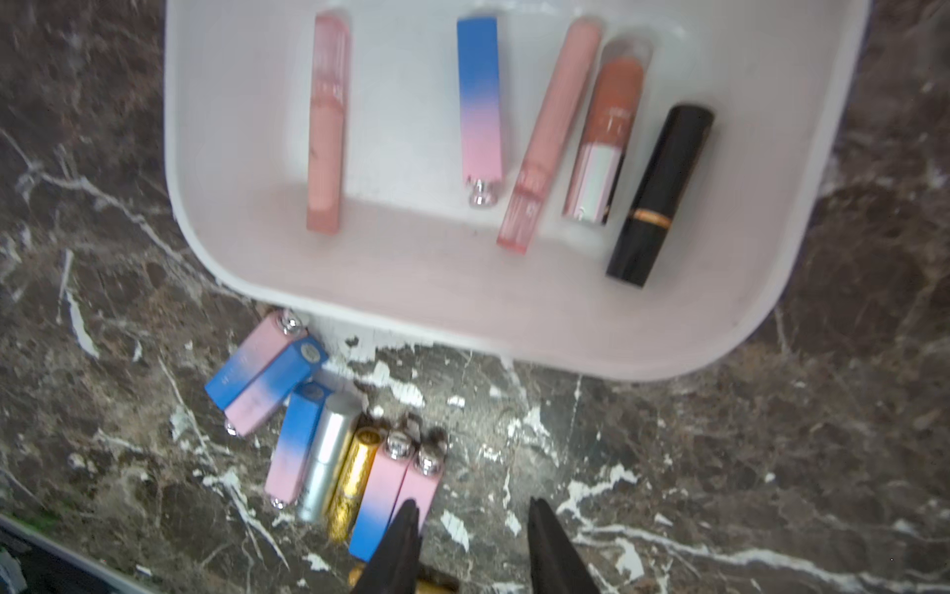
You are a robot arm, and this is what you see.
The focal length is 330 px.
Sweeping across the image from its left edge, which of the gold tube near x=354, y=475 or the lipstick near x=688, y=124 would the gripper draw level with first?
the gold tube
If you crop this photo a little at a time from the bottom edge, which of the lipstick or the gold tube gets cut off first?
the gold tube
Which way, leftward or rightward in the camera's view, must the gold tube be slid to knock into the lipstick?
rightward
